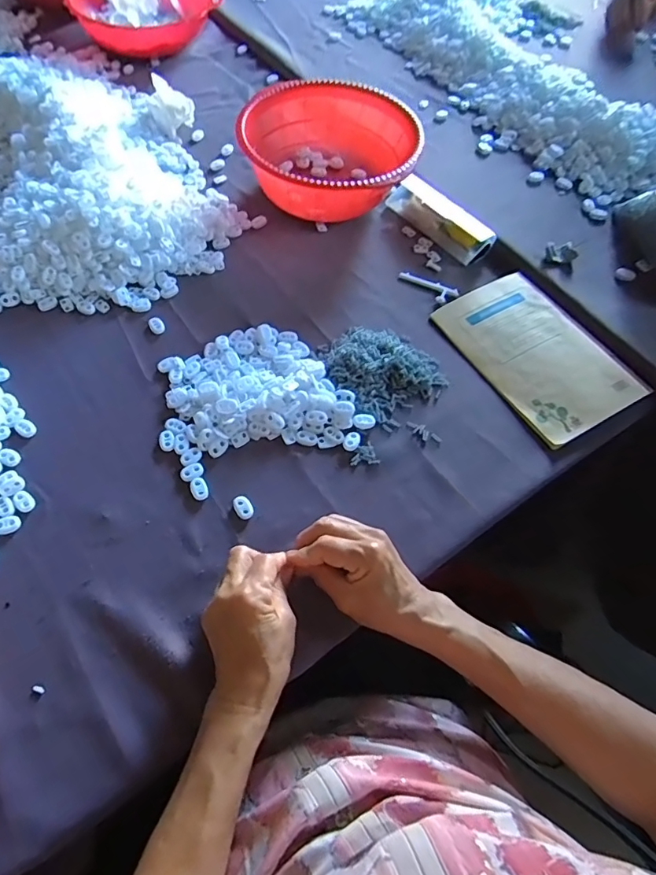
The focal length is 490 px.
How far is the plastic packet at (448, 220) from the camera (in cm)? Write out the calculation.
Opposite edges: (398, 187), (485, 254)
True size ≈ 14.6 cm
Size in the image = √((485 - 398)² + (254 - 187)²) = 110 px
Depth = focal length × true size / size in the image = 490 × 14.6 / 110 = 65.0 cm
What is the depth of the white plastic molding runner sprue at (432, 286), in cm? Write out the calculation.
Opposite edges: (398, 275), (457, 297)
True size ≈ 7.9 cm
Size in the image = √((457 - 398)² + (297 - 275)²) = 63 px
Depth = focal length × true size / size in the image = 490 × 7.9 / 63 = 61.4 cm
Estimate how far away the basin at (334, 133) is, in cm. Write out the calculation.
Opposite edges: (235, 139), (424, 139)
True size ≈ 25.7 cm
Size in the image = 424 - 235 = 189 px
Depth = focal length × true size / size in the image = 490 × 25.7 / 189 = 66.6 cm
